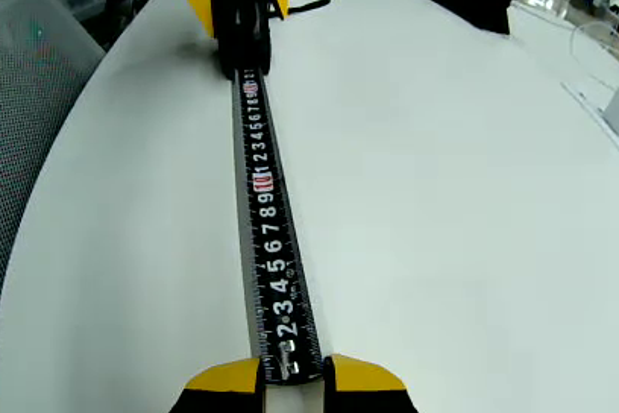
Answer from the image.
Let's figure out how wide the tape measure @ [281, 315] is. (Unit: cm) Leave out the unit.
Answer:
2.8
